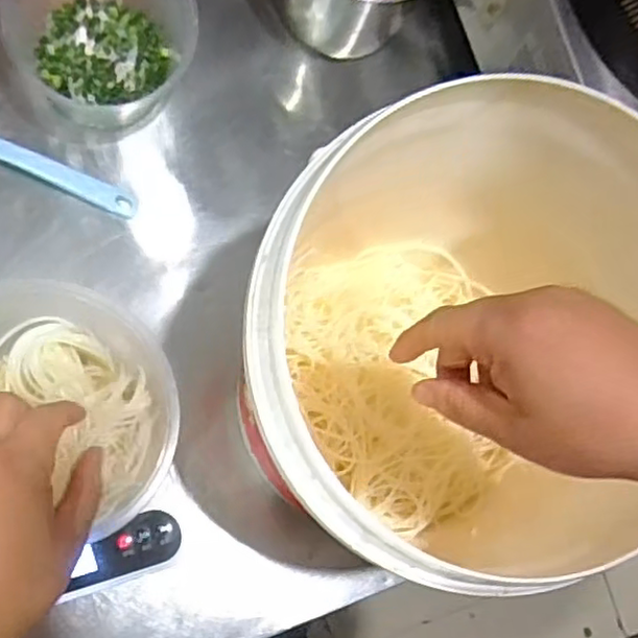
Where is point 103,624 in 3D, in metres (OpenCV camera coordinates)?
(-0.172, 0.243, 0.495)

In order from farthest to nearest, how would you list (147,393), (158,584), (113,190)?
(113,190)
(158,584)
(147,393)

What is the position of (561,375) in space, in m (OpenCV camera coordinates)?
(0.099, 0.027, 0.304)

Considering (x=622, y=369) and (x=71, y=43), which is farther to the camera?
(x=71, y=43)

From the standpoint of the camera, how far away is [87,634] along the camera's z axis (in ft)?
1.608

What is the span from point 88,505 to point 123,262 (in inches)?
10.67

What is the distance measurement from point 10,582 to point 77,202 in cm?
35.0

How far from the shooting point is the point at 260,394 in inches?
13.73

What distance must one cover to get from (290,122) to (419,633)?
1.068m

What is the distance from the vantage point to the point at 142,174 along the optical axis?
0.590 m

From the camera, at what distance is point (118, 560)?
1.607 ft

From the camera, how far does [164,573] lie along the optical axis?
0.516 meters

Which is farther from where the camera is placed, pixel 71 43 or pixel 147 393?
pixel 71 43

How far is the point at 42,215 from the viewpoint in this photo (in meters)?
0.562

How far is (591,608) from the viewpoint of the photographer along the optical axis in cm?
140.1

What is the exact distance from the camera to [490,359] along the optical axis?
0.320 m

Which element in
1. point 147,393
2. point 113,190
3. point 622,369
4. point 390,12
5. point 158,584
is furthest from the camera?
point 390,12

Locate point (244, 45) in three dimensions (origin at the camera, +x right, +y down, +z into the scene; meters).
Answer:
(-0.069, -0.222, 0.650)

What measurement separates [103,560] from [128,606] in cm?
5.0

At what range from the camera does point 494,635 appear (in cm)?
133.7

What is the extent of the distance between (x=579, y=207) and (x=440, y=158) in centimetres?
9.1

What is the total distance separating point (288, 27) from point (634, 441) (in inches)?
19.65

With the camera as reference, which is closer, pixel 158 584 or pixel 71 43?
pixel 158 584
